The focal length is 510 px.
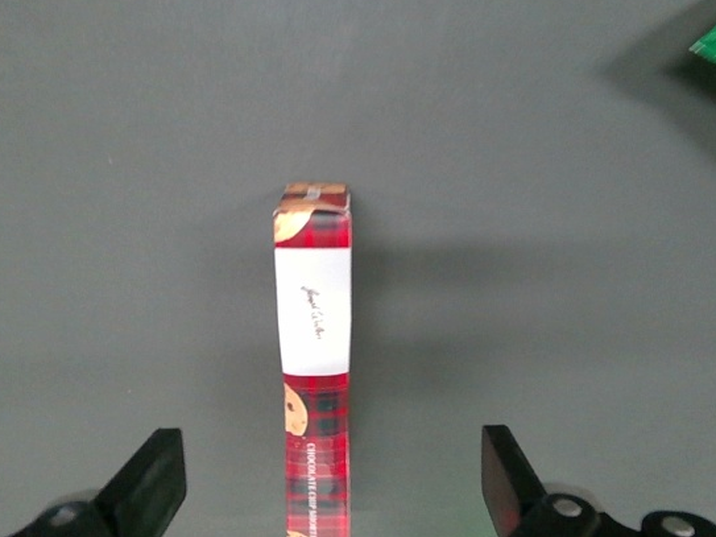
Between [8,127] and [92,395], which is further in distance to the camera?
[92,395]

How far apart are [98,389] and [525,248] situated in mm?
330

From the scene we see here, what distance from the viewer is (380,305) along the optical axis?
1.203 feet

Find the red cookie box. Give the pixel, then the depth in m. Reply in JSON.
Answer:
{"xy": [314, 370], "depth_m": 0.293}

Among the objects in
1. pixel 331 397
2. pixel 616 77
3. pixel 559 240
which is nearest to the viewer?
pixel 331 397

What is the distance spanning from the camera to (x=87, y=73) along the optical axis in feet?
1.04

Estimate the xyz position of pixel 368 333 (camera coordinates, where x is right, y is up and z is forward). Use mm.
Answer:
(8, -47, 373)

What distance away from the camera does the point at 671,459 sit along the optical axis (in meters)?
0.41

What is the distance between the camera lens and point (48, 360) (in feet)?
1.24

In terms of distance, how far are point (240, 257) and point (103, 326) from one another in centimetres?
11.4

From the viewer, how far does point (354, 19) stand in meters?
0.31

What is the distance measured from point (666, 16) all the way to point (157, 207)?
0.35m

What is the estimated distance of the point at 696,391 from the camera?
39.2 cm

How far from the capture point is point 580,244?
0.35 m

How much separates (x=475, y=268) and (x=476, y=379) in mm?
89

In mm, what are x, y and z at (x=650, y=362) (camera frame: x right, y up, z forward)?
(223, -71, 383)

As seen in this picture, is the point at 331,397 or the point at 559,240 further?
the point at 559,240

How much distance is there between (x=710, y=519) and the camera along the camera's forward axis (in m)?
0.43
